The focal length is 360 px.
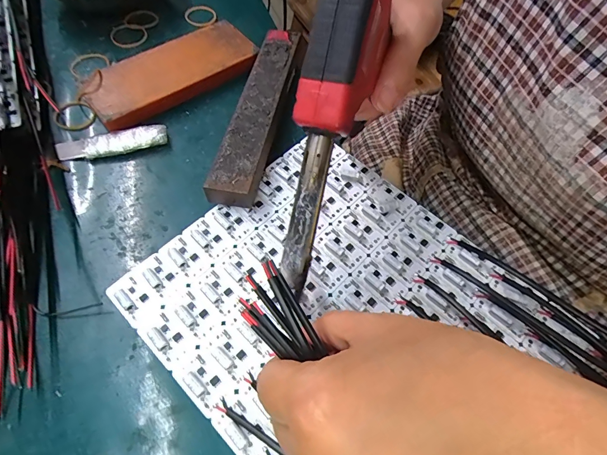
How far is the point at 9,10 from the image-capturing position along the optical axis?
316 mm

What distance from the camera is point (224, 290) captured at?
9.22 inches

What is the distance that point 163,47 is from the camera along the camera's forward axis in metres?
0.324

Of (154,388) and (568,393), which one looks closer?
(568,393)

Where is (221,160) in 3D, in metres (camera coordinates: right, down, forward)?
(-0.058, -0.048, 0.257)

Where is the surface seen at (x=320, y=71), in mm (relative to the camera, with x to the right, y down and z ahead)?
(8, -75, 173)

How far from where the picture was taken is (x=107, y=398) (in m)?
0.202

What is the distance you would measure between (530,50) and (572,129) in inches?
2.11

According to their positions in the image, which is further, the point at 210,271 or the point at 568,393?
the point at 210,271

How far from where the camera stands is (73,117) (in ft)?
0.991

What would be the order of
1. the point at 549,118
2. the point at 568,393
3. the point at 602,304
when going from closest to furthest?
the point at 568,393
the point at 549,118
the point at 602,304

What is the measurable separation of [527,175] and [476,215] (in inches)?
2.64

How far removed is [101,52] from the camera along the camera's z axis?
1.111 feet

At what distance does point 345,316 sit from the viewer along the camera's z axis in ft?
0.595

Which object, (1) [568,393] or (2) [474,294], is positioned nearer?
(1) [568,393]

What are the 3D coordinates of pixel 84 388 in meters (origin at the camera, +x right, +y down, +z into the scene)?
(-0.124, 0.091, 0.204)

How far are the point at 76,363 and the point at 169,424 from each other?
0.219ft

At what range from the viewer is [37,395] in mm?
202

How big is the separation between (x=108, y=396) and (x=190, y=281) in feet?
0.252

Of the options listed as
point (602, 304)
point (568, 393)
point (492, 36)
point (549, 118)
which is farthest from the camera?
point (602, 304)

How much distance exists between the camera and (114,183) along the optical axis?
27.4 cm

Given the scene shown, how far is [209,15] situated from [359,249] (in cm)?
29.8

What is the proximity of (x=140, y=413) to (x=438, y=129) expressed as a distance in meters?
0.330
